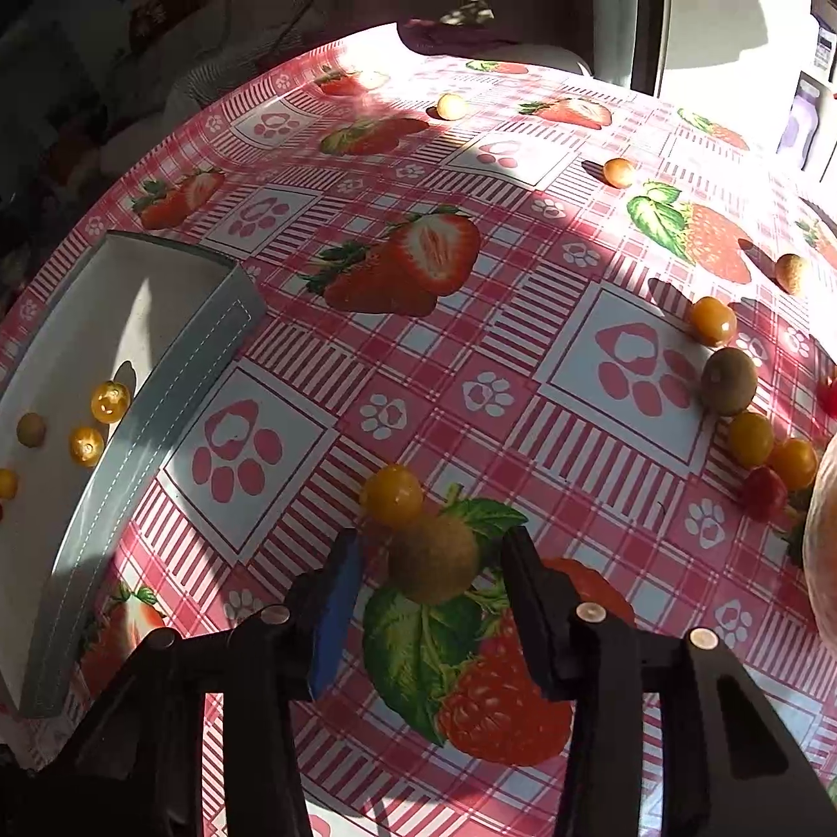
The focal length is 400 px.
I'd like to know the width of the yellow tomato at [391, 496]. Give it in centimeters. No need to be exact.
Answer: 2cm or so.
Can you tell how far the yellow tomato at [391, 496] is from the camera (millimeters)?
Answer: It's about 122mm away.
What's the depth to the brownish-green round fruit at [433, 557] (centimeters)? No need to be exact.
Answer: Estimated at 12cm.
